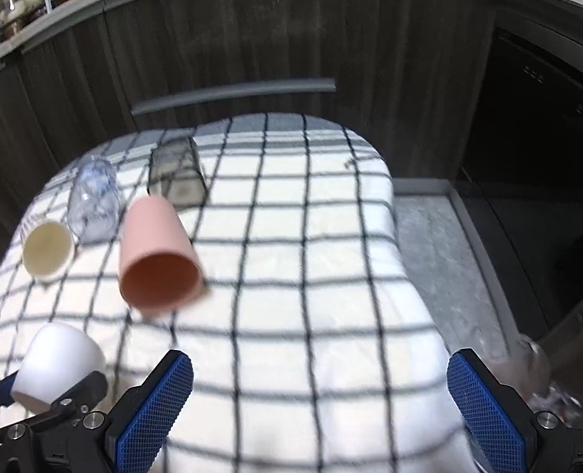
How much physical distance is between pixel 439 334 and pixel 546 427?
19.9cm

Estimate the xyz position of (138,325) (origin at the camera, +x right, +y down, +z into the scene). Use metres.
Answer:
(-0.143, 0.079, 0.264)

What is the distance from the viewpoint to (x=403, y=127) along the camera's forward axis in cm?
86.0

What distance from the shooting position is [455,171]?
961 millimetres

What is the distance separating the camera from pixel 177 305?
27.4cm

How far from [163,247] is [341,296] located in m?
0.153

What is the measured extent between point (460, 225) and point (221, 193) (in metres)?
0.871

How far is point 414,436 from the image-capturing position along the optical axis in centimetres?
17.9

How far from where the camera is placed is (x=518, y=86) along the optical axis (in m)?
0.529

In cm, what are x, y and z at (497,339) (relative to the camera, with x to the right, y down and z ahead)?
(54.8, 27.0, 69.2)

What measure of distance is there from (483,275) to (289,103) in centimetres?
73.6

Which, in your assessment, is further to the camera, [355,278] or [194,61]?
[194,61]

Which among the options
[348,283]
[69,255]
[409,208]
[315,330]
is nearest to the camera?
[315,330]

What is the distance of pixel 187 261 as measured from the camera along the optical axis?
27.1cm

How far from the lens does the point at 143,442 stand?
68mm

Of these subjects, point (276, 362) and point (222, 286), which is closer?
point (276, 362)

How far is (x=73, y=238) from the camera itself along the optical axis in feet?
1.063

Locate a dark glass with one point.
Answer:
(176, 174)
